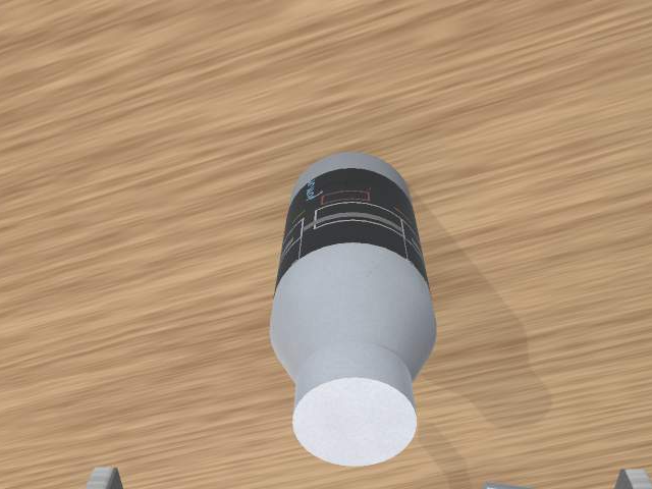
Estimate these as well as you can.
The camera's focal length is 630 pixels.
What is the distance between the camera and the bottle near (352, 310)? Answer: Around 16.3 centimeters
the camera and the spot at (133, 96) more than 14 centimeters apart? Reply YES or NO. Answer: YES
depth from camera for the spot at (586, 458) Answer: Around 31.9 centimeters
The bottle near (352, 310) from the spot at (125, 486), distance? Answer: Around 23.8 centimeters
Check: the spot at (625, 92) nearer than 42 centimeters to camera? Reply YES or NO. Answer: YES
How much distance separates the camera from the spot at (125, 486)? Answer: Around 33.8 centimeters
